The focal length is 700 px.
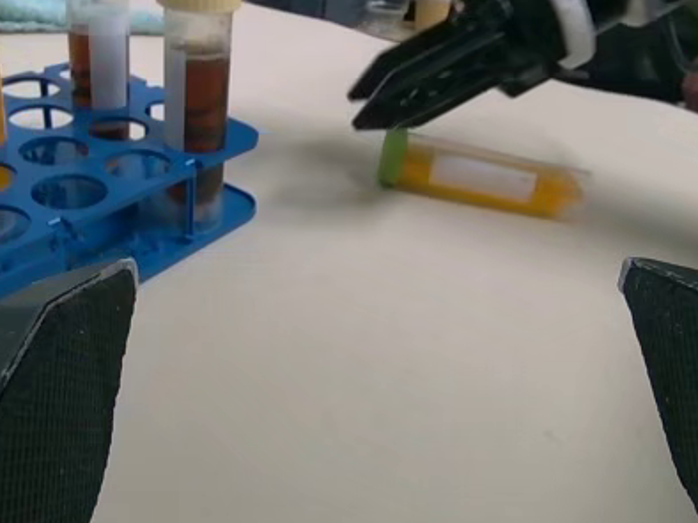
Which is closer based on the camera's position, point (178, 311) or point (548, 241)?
point (178, 311)

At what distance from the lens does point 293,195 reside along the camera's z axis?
369mm

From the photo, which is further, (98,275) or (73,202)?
(73,202)

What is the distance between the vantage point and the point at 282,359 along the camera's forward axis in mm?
263

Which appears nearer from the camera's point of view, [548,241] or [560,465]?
[560,465]

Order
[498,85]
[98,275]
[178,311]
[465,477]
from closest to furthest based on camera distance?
[98,275] → [465,477] → [178,311] → [498,85]

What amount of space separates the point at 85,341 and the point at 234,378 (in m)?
0.174

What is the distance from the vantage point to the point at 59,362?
0.074 meters

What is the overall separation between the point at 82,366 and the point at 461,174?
32.0 centimetres

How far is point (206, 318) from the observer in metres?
0.279

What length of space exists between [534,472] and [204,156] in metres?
0.181

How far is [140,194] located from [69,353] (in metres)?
0.201

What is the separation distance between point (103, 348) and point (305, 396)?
166 millimetres

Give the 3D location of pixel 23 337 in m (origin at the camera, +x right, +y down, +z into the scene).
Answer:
(-0.032, 0.008, 0.068)

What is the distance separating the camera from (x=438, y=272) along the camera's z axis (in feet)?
1.070

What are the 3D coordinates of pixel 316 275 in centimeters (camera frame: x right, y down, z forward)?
(-1.5, 0.6, 31.3)

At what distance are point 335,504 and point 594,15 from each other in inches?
9.89

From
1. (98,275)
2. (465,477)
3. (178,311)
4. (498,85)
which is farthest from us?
(498,85)

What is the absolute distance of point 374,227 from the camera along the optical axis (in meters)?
0.353

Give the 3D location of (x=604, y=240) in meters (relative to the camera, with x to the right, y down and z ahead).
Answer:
(0.134, -0.011, 0.372)

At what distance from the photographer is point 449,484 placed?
0.739ft

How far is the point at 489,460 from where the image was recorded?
0.236 metres

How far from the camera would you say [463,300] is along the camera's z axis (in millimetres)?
310
